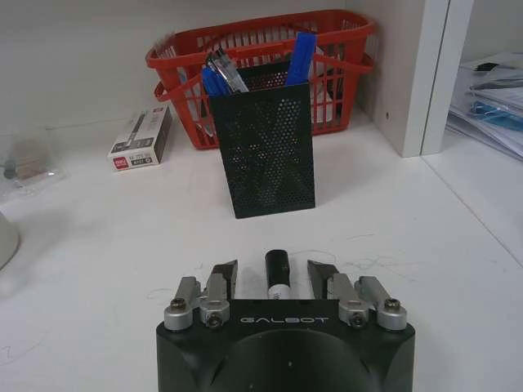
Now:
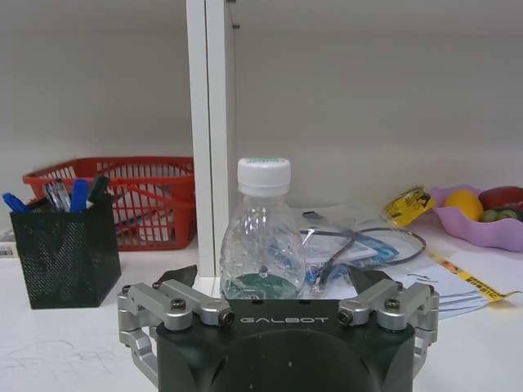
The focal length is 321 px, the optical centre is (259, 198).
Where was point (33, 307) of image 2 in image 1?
[237, 216]
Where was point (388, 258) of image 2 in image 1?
out of view
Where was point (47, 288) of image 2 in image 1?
[254, 191]
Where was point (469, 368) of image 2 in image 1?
out of view
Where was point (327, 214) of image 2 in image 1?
[512, 63]
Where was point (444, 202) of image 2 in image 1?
out of view
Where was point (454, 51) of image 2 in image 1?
out of view
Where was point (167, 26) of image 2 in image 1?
out of view
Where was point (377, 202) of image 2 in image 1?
out of view
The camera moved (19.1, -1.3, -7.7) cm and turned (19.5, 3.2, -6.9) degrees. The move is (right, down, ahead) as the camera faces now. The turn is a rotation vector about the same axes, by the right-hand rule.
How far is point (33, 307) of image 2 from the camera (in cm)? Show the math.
Match in image 1: (237, 216)
Lens distortion: small
Without the rotation = (237, 216) rotated by (-19.5, -3.2, 6.9) degrees = (207, 328)
Parallax in x = 207 - 33 = 174 px
Pixels from centre = 207 - 259 = -52 px
Depth = (focal length · move right - pixels from centre · move ahead) / parallax = (321 · 19.1 - (-52) · (-7.7)) / 174 = (6131.1 - 400.4) / 174 = 5730.7 / 174 = 32.9 cm
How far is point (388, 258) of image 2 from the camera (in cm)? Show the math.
Match in image 1: out of view, so can't triangulate
Depth ≈ 39.0 cm
